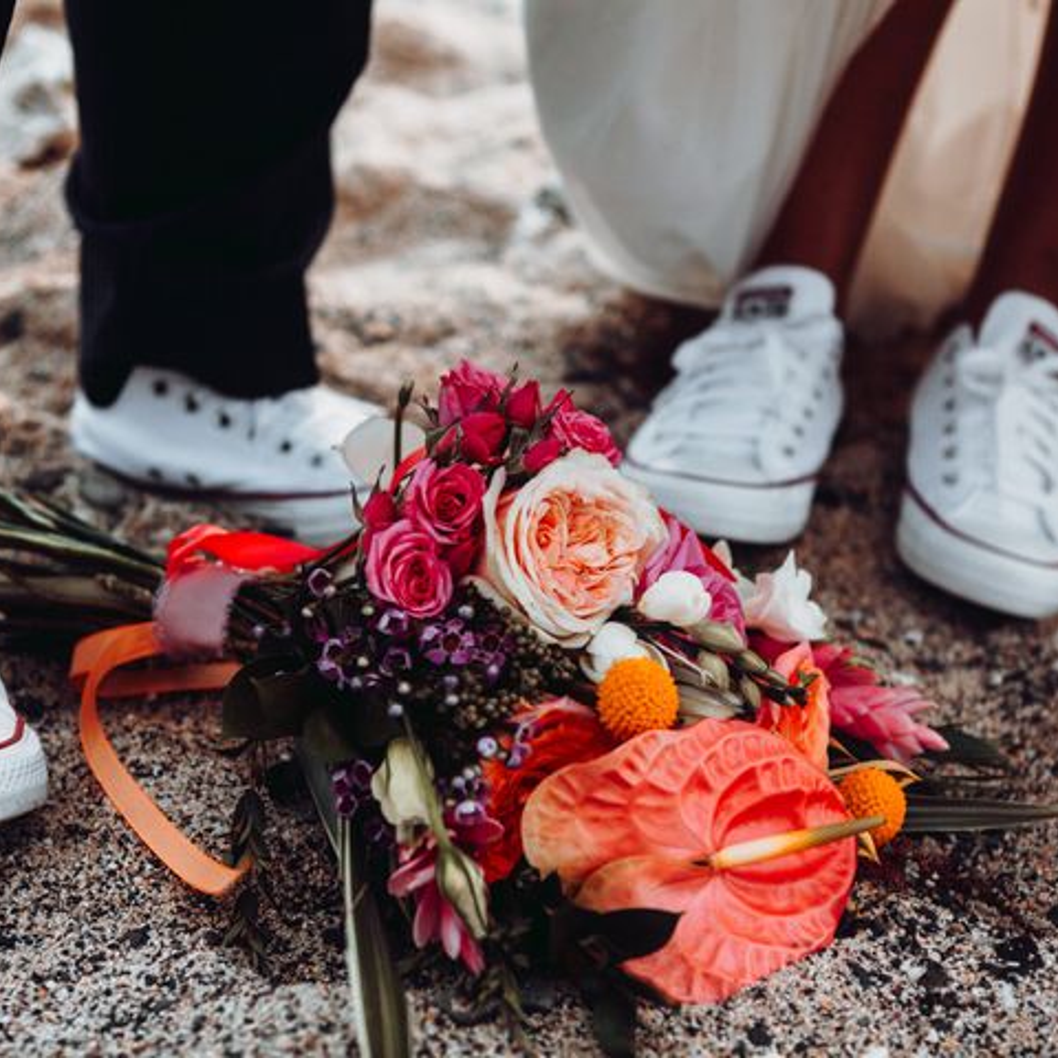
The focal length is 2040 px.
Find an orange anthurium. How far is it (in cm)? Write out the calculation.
Location: (704, 849)
Endpoints: (532, 801), (845, 893)
Size in pixels = √((845 - 532)² + (893 - 801)²) = 326 px
Real size ≈ 12.9 cm
Distance = focal length · real size / size in pixels = 2040 · 12.9 / 326 = 80.7 cm
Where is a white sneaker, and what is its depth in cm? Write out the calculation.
Location: (1001, 463)
Endpoints: (992, 607), (1015, 292)
Size in pixels = √((1015 - 992)² + (607 - 292)²) = 316 px
Real size ≈ 17.3 cm
Distance = focal length · real size / size in pixels = 2040 · 17.3 / 316 = 111.7 cm
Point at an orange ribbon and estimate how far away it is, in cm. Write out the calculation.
Location: (113, 770)
Endpoints: (111, 629), (197, 891)
Size in pixels = √((197 - 111)² + (891 - 629)²) = 276 px
Real size ≈ 12.5 cm
Distance = focal length · real size / size in pixels = 2040 · 12.5 / 276 = 92.4 cm
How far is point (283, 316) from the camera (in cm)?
109.4
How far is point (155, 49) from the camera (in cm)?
97.3
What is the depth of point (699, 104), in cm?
118.3
